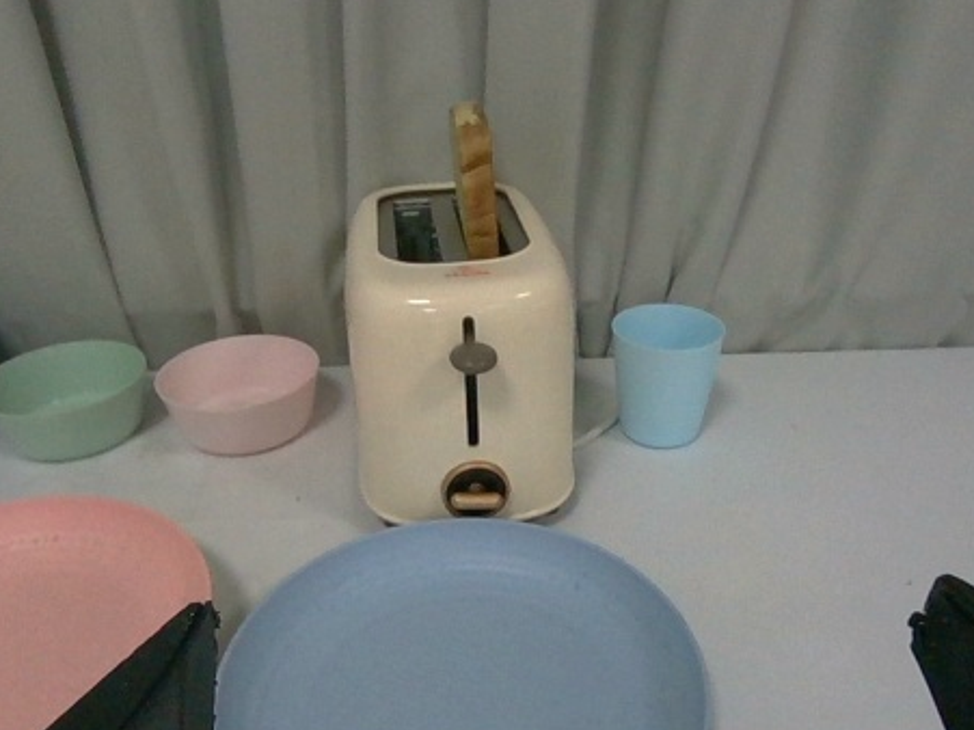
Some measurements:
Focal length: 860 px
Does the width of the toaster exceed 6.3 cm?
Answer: yes
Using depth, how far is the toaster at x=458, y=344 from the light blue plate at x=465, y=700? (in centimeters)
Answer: 17.9 cm
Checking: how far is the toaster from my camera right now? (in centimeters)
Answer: 45.5 cm
